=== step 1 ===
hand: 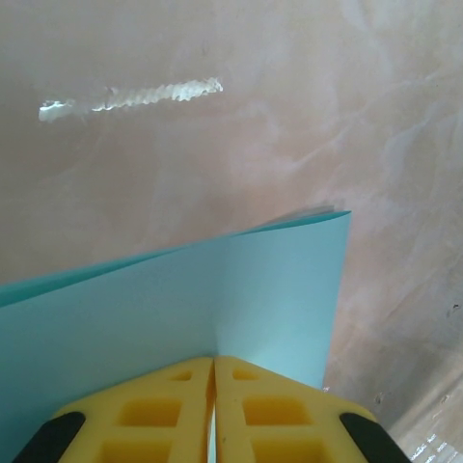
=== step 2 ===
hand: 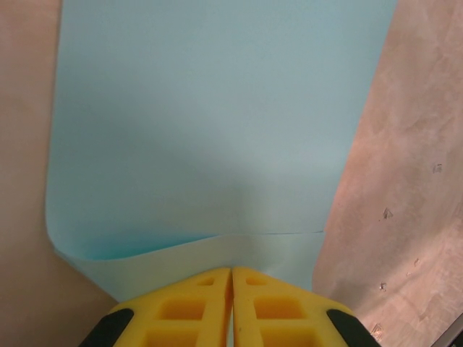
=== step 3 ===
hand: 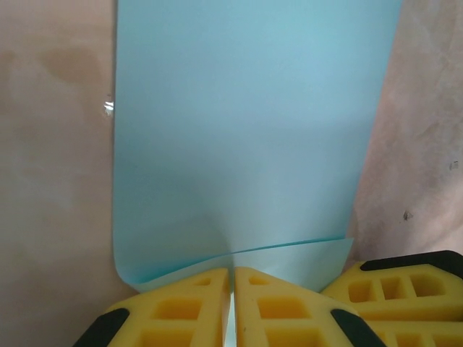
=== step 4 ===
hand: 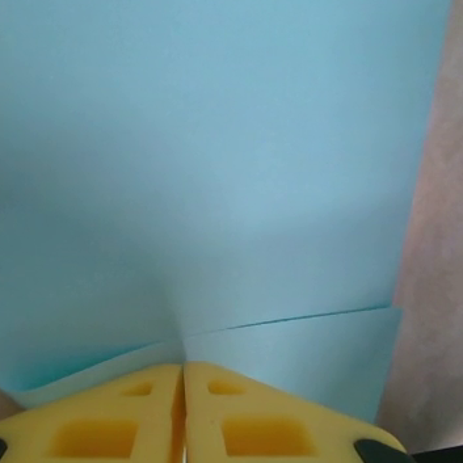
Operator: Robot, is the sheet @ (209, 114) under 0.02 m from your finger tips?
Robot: no
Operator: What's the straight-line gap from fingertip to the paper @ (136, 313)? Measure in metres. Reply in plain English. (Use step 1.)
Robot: Looks like 0.030 m.
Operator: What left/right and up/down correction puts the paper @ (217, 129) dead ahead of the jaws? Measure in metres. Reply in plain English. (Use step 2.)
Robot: 0.003 m to the left and 0.050 m up, roughly.
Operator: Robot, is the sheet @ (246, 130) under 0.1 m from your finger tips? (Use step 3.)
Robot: yes
